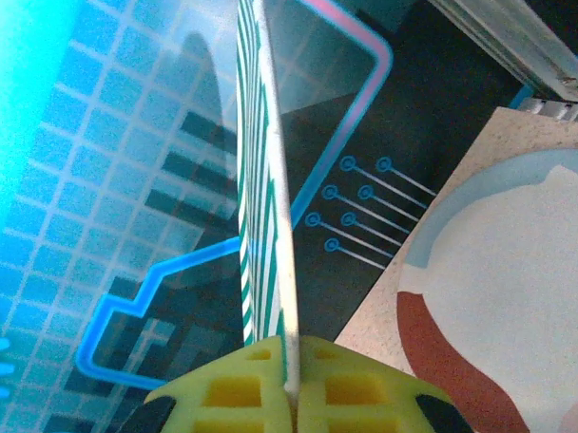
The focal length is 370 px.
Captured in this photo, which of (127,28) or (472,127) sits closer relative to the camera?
(127,28)

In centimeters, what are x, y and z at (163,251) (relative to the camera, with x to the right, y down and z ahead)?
(-13.4, 3.7, 39.8)

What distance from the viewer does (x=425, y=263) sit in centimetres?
41.7

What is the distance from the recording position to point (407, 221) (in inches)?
17.89

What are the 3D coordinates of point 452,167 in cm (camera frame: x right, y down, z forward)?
(19.3, -5.8, 43.8)

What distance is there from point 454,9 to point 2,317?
0.553m

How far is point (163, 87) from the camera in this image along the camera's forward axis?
333 mm

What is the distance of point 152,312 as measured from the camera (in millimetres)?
426

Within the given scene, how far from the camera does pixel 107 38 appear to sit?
0.307 m

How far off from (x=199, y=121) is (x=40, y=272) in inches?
8.90

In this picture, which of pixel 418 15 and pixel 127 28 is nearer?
pixel 127 28

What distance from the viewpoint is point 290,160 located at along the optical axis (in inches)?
15.34

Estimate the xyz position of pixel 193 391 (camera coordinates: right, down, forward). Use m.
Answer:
(-0.017, 0.031, 0.065)

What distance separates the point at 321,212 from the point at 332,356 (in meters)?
0.347

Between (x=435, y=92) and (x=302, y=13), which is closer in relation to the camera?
(x=302, y=13)

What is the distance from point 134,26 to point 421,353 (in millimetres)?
400

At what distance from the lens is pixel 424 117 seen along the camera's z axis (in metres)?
0.404

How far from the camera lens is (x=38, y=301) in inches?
15.31

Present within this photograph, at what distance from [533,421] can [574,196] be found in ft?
0.596

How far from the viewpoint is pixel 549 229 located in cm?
31.6

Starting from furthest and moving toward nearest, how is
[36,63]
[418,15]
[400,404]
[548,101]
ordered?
[548,101] → [418,15] → [36,63] → [400,404]

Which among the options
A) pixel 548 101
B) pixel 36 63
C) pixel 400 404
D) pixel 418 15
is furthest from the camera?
pixel 548 101

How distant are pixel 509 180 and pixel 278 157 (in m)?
0.364
